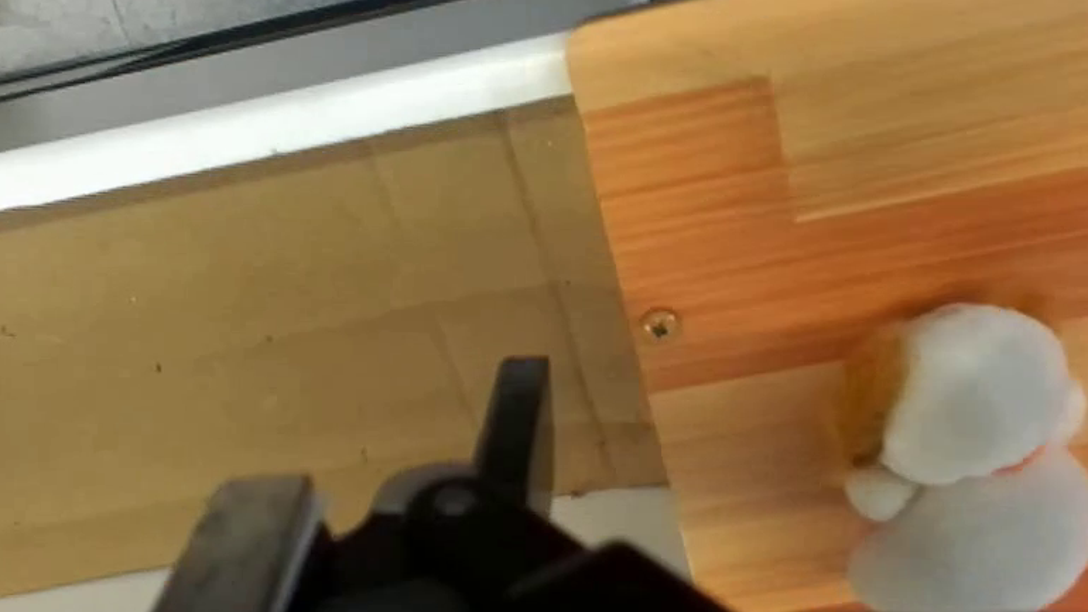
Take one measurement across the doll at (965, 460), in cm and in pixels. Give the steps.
Actual span ≈ 4.4 cm
Endpoints: (851, 465), (1072, 456)
Span in pixels = √((1072 − 851)² + (465 − 456)²) = 221 px
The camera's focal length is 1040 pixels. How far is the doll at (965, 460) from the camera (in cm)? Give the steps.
Depth = focal length × actual span ÷ span in pixels = 1040 × 4.4 ÷ 221 = 20.7 cm
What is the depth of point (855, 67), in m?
0.193
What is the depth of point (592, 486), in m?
0.334
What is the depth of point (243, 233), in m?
0.304
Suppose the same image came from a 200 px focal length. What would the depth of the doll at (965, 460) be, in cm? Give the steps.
Depth = focal length × actual span ÷ span in pixels = 200 × 4.4 ÷ 221 = 4.0 cm
